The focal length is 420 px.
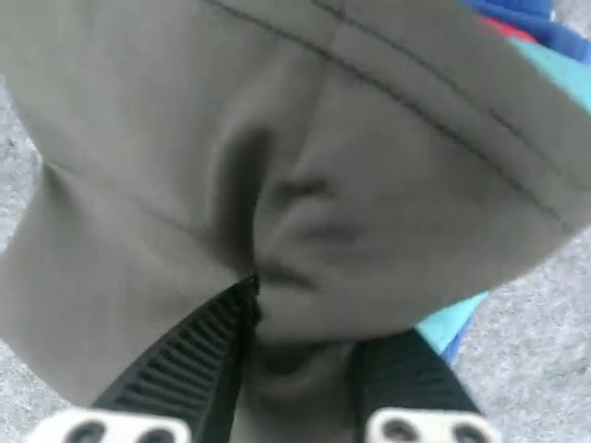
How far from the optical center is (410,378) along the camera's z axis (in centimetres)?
8.9

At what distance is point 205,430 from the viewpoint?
79 mm

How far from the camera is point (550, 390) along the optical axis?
0.230 meters

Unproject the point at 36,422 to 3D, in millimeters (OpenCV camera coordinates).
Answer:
(-153, 114, 236)

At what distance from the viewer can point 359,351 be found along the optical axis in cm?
10.0

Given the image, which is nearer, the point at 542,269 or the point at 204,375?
the point at 204,375

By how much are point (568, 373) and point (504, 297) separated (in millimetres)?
62

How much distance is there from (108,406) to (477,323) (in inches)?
7.43

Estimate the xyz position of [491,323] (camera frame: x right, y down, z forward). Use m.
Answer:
(0.097, 0.053, 0.217)

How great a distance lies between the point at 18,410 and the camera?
234mm

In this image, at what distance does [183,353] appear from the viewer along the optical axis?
95mm

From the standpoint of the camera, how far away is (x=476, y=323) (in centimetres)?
21.7

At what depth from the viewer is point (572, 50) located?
13.9cm

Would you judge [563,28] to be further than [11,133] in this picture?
No

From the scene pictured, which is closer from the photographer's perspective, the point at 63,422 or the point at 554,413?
the point at 63,422
